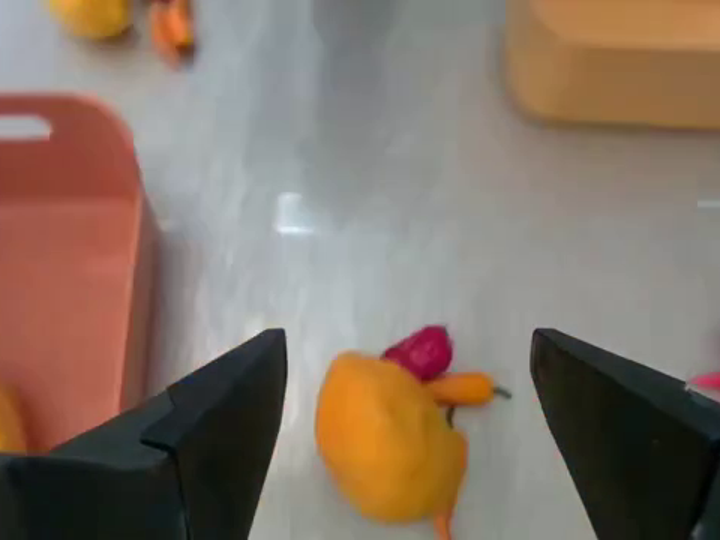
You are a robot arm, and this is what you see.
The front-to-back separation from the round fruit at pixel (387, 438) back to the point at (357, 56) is 15.0 cm.
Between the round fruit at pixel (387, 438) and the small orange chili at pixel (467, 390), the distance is 6.5 cm.
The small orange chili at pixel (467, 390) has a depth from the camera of 23.9 cm.
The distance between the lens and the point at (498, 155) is 31.0 cm.
